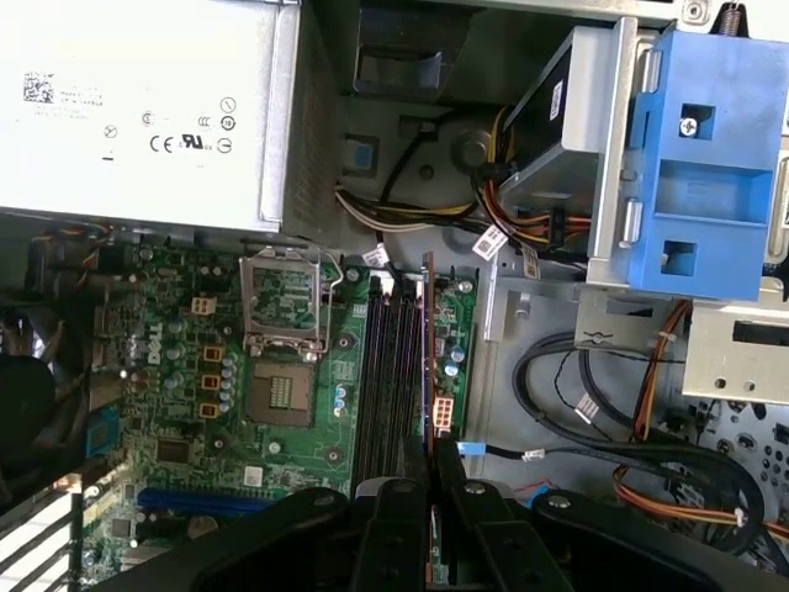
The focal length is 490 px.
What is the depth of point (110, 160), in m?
0.165
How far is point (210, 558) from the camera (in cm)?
8.4
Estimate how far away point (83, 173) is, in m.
0.165
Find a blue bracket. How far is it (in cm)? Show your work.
Location: (705, 132)
Endpoints: (684, 294), (719, 36)
Size in the image = √((719 - 684)² + (294 - 36)²) = 260 px
Actual size ≈ 8.2 cm
Distance from the camera = focal length × actual size / size in the image = 490 × 8.2 / 260 = 15.5 cm
